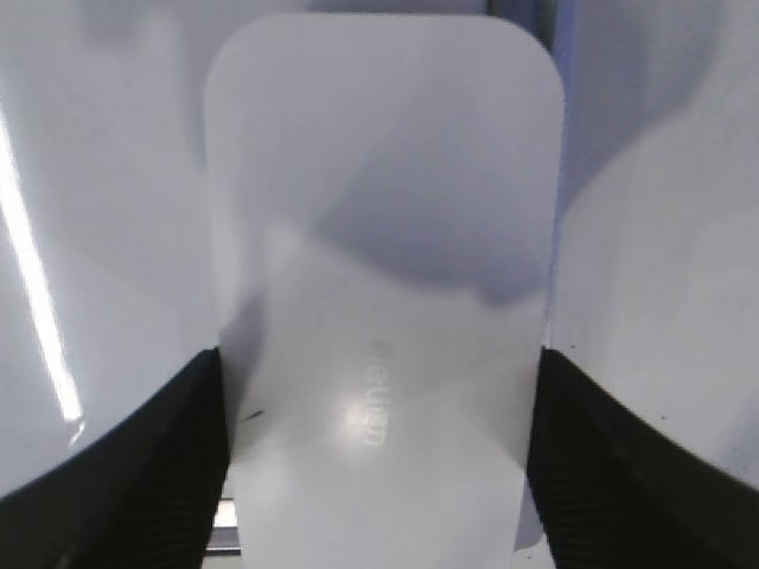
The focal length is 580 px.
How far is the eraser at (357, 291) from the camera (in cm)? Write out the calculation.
True span ~ 5.5 cm
Edges: (238, 291), (546, 291)
Span in the image = 546 - 238 = 308 px
Distance from the camera = focal length * true span / span in the image = 580 * 5.5 / 308 = 10.4 cm
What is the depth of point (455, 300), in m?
0.104
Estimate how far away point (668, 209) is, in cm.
14.6
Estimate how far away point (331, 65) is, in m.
0.093
